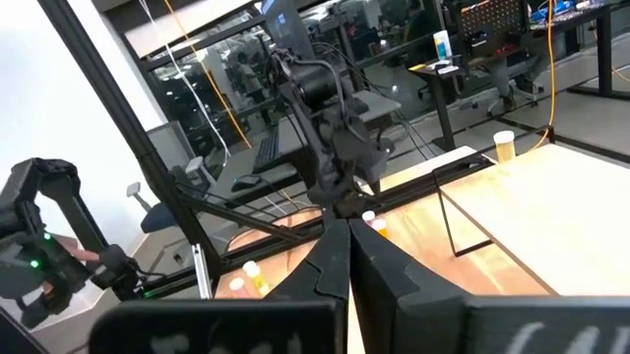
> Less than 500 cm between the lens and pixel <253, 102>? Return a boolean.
True
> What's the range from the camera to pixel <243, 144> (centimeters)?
The depth is 374.4 cm.
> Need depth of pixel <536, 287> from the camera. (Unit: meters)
I'd estimate 0.468 m.
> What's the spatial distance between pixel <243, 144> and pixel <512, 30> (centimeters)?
Close to 279.1 cm.
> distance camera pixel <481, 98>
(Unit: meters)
About 3.486 m.
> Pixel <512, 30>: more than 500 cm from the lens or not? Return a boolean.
False
